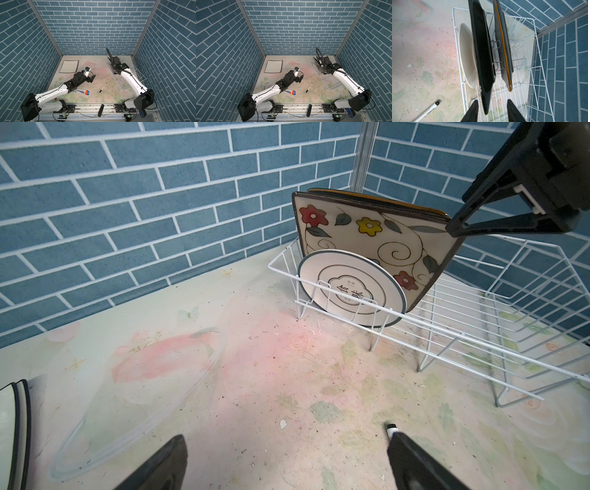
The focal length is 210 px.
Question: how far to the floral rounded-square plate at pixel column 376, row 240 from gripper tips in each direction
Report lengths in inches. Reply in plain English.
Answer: Roughly 5.1 in to the right, 2.2 in up and 9.6 in forward.

